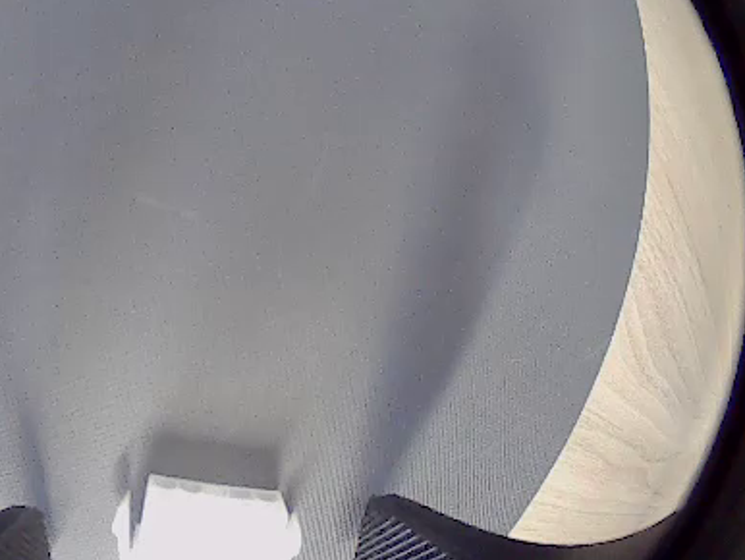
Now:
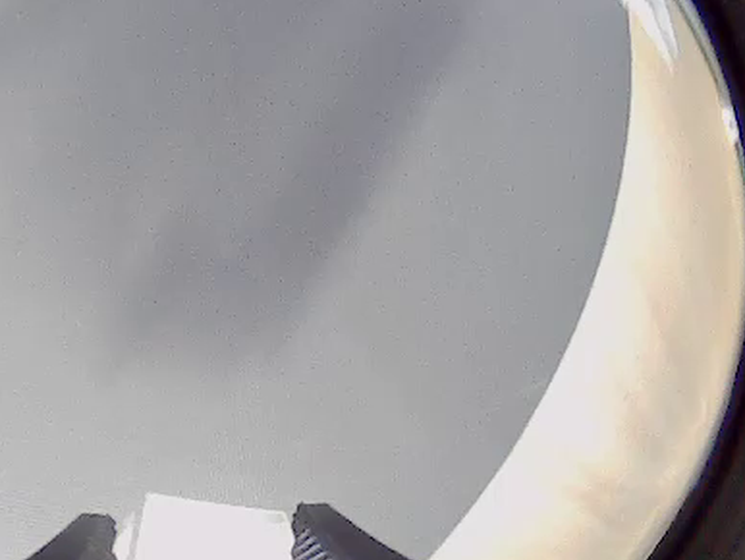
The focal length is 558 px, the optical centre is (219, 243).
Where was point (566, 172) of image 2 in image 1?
[596, 77]
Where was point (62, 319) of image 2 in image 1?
out of view
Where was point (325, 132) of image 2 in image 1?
[274, 16]
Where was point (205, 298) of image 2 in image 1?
[117, 268]
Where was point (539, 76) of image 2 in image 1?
out of view
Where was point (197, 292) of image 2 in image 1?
[105, 260]
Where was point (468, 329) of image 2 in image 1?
[507, 284]
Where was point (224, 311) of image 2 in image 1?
[147, 286]
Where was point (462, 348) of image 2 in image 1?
[501, 312]
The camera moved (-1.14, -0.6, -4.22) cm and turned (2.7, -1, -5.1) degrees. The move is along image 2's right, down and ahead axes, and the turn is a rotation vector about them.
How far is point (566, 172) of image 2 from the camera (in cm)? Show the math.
In image 1: (596, 77)
Lens distortion: too large to triangulate
Depth by eye ~ 13.1 cm
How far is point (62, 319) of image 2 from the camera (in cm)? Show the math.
In image 1: out of view, so can't triangulate
Depth by eye ~ 12.3 cm
